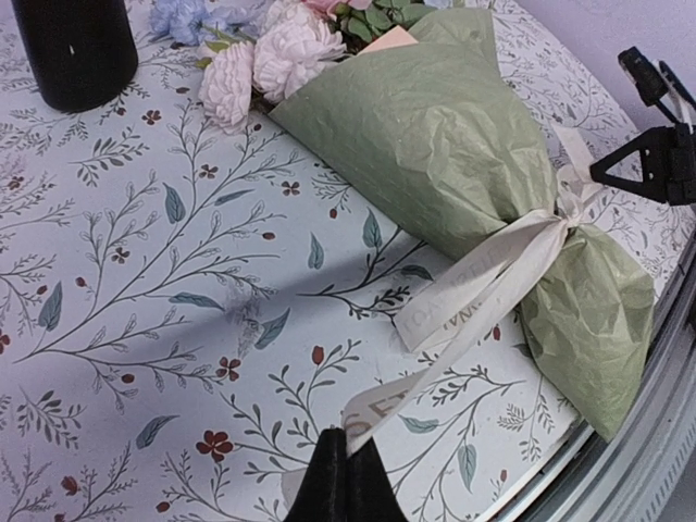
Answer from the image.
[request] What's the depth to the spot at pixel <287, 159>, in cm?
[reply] The camera is 27.3cm from the spot at pixel <287, 159>.
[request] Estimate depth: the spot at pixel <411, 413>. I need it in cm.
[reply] It's roughly 21.6cm from the lens.
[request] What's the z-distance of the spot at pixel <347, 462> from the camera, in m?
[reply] Approximately 0.076m.
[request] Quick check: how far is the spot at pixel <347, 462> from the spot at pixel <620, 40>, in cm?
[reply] Around 81.2cm.
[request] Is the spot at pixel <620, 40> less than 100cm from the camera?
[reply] Yes
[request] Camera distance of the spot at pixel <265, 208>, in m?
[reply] 0.252m.
